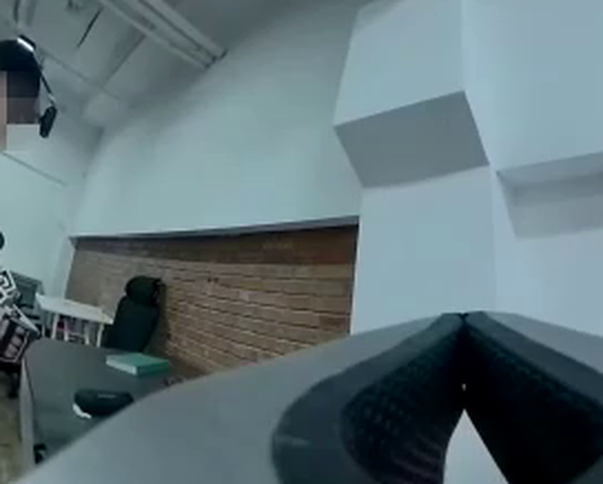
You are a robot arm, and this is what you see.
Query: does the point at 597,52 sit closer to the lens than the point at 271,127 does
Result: yes
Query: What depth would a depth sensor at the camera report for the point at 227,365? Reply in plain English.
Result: Roughly 1.709 metres from the viewpoint.
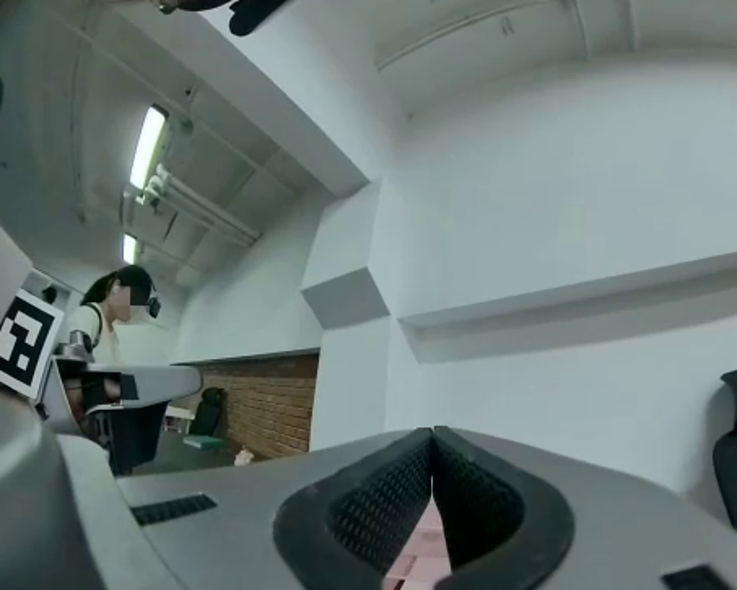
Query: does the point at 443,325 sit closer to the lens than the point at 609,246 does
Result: no
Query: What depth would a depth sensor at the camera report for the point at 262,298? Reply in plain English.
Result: Roughly 2.054 metres from the viewpoint.
